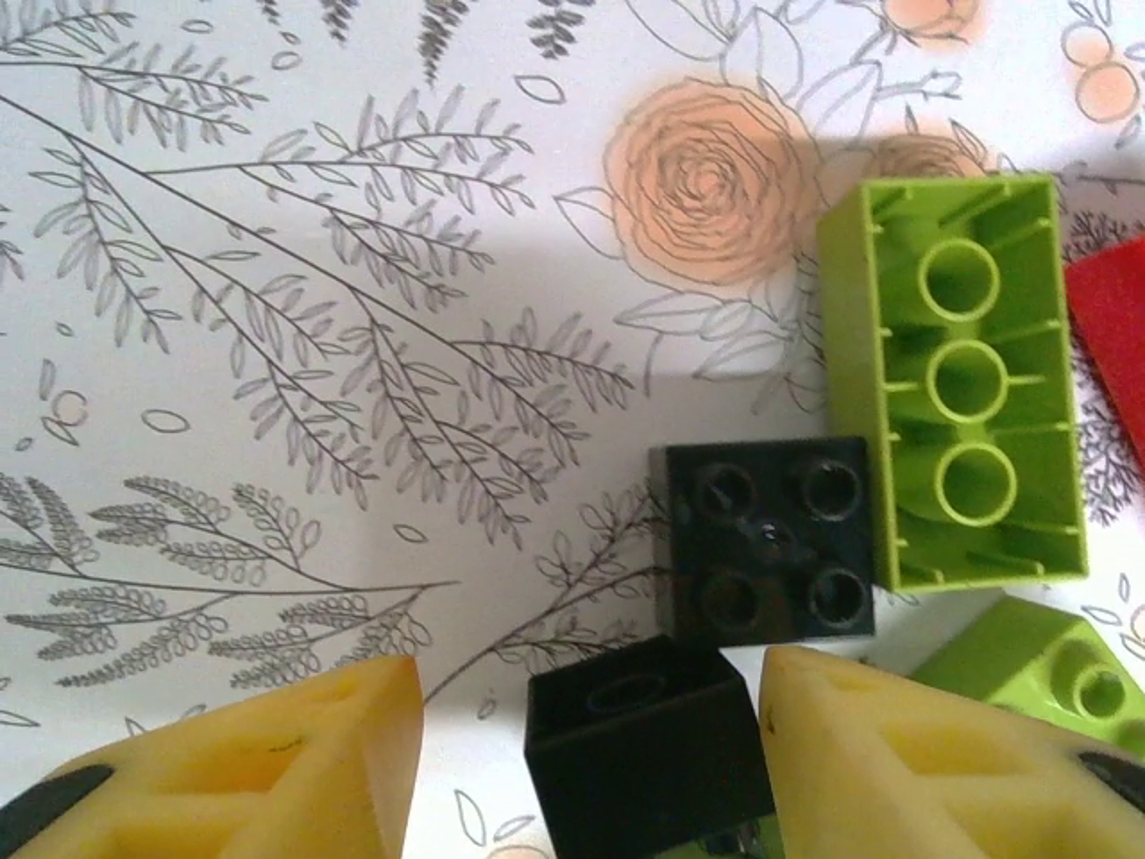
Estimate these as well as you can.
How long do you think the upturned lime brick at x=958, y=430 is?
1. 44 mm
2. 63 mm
2
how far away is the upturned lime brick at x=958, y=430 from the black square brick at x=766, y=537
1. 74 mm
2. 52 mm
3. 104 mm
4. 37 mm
4
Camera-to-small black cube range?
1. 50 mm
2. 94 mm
2
